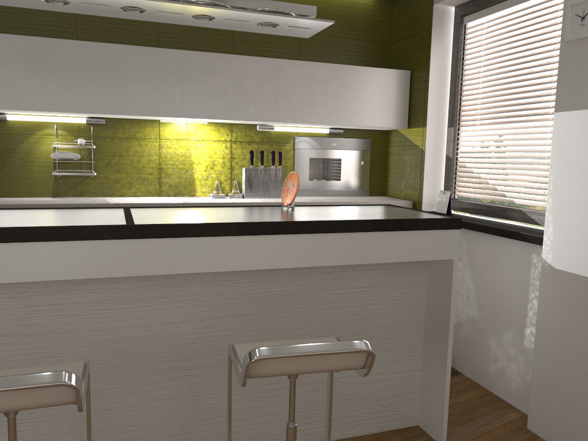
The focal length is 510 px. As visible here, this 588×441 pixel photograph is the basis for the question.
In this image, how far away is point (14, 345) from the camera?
1.99 metres

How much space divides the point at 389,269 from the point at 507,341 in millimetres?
1015

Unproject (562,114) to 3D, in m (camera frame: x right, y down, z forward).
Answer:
(1.29, -0.51, 2.45)

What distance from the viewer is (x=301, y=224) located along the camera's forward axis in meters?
2.11

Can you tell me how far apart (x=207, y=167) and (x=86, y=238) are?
1.98 m

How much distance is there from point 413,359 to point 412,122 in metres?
1.94

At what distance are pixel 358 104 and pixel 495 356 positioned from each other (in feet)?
6.38

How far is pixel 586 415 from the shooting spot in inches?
92.6

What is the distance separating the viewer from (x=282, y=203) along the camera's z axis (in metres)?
2.63

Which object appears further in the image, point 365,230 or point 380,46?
point 380,46

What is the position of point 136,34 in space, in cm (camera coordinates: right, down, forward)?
(-108, -127, 349)

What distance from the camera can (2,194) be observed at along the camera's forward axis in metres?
3.34

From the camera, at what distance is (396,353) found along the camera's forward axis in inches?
102

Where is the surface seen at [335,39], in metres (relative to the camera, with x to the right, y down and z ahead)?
(0.32, -1.41, 3.97)

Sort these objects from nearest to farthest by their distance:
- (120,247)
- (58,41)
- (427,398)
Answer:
(120,247), (427,398), (58,41)

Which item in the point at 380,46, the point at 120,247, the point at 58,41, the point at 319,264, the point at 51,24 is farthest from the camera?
the point at 380,46

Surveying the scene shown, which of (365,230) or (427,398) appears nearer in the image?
(365,230)

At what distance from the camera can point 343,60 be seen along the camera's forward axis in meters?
4.01

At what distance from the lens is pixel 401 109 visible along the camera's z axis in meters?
3.86

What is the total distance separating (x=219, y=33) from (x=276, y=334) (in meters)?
2.33

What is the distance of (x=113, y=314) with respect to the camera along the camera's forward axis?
2106mm

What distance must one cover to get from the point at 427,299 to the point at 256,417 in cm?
102

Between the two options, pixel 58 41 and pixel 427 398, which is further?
pixel 58 41
